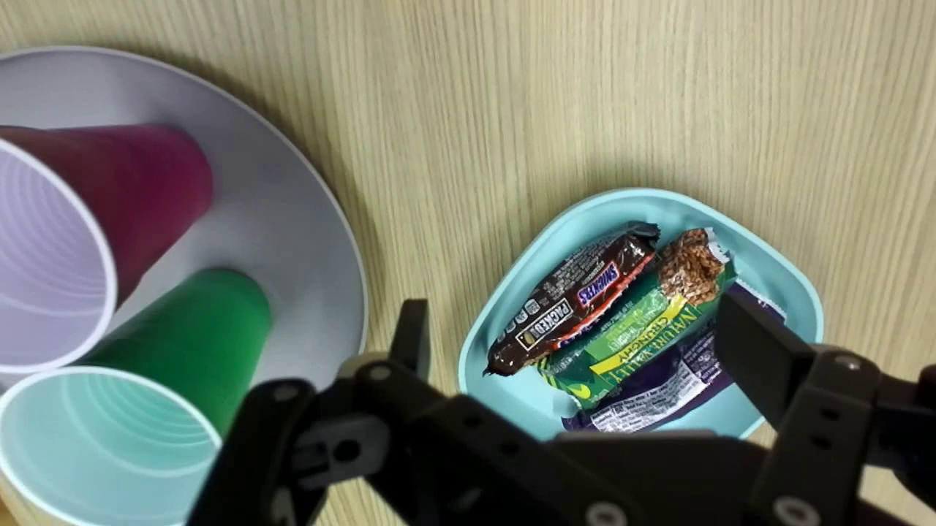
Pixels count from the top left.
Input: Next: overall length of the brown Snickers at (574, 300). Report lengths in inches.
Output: 4.9 in.
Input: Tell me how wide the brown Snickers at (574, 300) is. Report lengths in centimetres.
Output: 3.7 cm.
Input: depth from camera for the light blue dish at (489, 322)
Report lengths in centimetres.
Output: 32.3 cm.
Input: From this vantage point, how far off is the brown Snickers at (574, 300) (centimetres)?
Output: 30.1 cm.
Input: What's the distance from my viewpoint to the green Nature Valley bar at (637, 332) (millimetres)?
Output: 302 mm.
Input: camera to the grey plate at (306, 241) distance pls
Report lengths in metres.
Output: 0.305 m.
